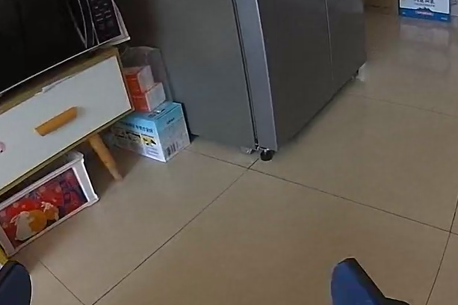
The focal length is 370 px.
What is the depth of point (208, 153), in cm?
118.4
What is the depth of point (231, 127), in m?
1.105
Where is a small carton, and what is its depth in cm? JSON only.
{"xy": [157, 134], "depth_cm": 115.6}
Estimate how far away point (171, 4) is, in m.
0.988
